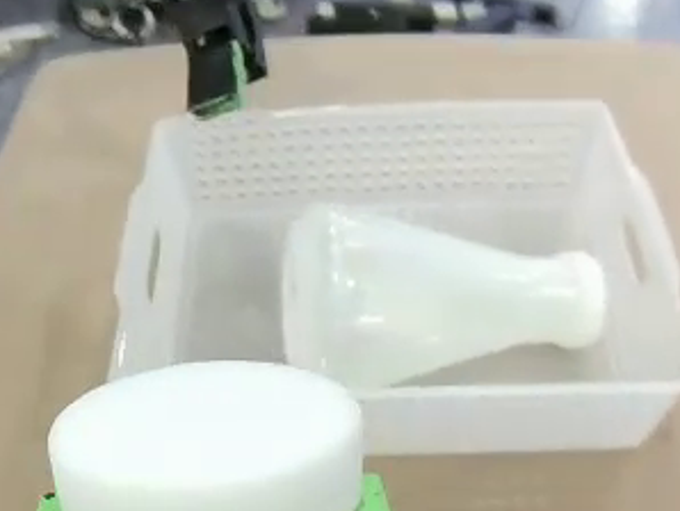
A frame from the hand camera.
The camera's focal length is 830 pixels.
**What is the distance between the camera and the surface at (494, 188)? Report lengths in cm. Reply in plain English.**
The camera is 53.8cm from the surface at (494, 188).

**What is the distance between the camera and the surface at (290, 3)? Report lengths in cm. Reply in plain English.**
The camera is 232.2cm from the surface at (290, 3).

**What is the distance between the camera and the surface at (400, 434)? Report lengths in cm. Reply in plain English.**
The camera is 40.6cm from the surface at (400, 434).

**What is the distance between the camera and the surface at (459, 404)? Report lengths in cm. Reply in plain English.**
The camera is 37.8cm from the surface at (459, 404).

